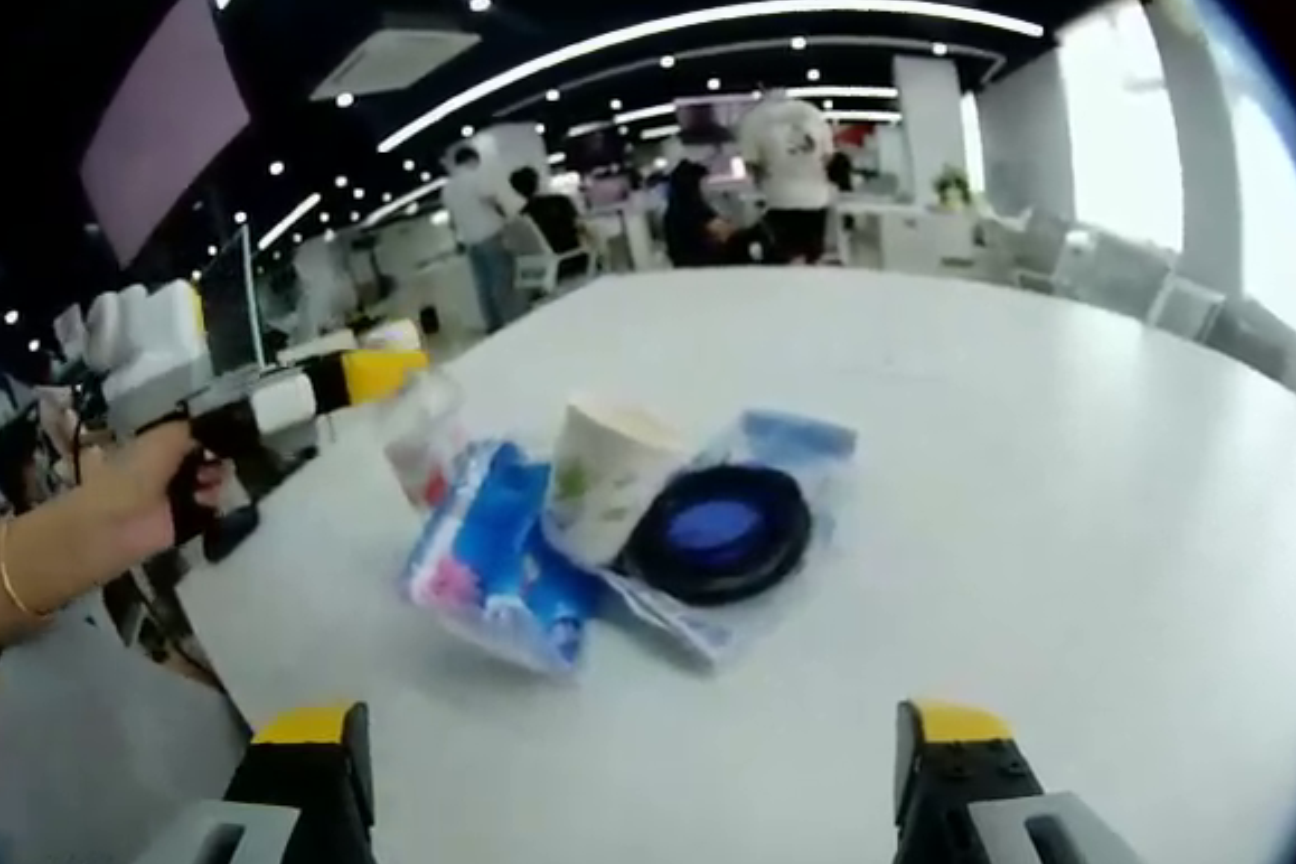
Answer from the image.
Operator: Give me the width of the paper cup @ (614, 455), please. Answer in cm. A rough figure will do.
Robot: Probably around 6 cm.
